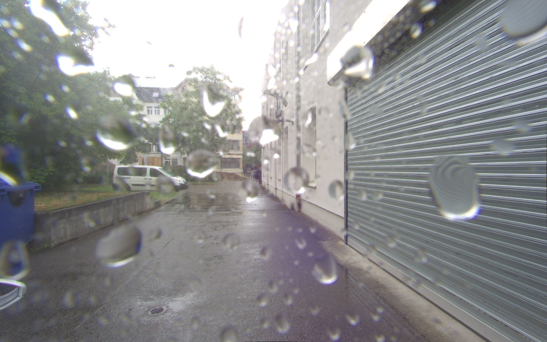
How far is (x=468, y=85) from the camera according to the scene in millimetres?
2708

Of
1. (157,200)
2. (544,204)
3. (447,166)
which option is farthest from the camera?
(157,200)

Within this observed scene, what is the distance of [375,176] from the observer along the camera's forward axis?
4477mm

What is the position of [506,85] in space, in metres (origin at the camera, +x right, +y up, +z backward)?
(1.94, 0.73, -2.33)

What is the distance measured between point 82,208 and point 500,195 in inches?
297

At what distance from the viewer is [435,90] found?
3.11 meters

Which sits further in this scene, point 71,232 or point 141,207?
point 141,207

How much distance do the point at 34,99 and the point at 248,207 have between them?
8.10m

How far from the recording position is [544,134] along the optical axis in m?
2.04

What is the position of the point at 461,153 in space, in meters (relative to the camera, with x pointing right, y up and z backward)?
(1.88, 0.22, -2.80)

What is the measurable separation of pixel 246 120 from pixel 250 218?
99.5 feet

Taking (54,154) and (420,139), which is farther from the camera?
(54,154)

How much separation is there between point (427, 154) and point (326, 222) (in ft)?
13.9

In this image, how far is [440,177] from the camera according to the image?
3109 millimetres

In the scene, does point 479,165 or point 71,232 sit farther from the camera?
point 71,232

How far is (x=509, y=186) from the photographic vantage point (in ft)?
7.57

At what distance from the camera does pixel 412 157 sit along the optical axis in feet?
11.6

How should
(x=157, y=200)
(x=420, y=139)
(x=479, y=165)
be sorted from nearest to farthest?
(x=479, y=165), (x=420, y=139), (x=157, y=200)

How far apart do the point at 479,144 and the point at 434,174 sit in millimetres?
668

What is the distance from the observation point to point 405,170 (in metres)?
3.76

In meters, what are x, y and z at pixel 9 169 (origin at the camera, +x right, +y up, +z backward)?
(-7.67, 0.18, -8.11)

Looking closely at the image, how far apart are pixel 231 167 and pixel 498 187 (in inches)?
2610

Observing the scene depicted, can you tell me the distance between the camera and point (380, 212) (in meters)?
4.36
